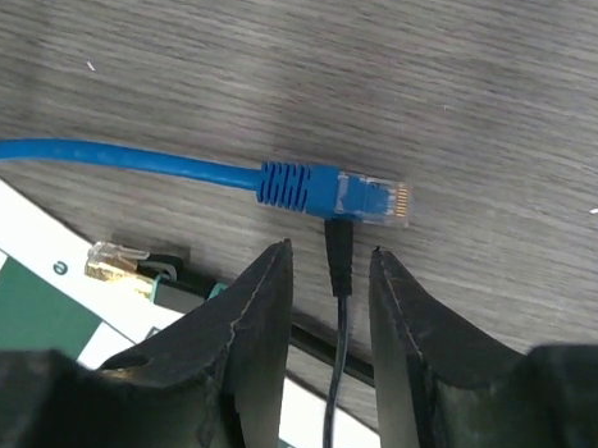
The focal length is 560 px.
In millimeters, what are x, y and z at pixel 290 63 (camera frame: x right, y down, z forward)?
(-2, -46, 158)

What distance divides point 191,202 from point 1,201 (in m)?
0.06

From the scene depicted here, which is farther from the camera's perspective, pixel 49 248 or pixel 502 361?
pixel 49 248

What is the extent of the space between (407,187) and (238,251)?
2.19 inches

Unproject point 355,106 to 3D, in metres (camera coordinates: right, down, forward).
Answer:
(0.016, -0.034, 0.158)

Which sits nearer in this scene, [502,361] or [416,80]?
[502,361]

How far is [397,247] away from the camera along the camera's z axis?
166mm

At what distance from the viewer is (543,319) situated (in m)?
0.17

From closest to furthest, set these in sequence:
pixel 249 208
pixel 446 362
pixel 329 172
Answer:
1. pixel 446 362
2. pixel 329 172
3. pixel 249 208

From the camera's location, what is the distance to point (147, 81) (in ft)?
0.54

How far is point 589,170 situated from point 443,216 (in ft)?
0.14

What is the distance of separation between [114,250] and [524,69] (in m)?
0.13

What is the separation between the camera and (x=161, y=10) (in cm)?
15.9

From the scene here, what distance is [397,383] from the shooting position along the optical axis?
0.08 m

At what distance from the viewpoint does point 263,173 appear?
0.15m

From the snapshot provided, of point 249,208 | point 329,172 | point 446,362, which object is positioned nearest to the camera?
point 446,362

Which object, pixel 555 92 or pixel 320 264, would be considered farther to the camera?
pixel 320 264

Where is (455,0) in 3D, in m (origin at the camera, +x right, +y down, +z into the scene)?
(0.043, -0.062, 0.147)

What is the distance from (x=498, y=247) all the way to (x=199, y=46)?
106 millimetres

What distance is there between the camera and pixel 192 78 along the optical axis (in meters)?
0.16

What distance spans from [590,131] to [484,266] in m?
0.05

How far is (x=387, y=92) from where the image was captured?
0.511 feet

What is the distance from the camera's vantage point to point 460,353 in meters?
0.08
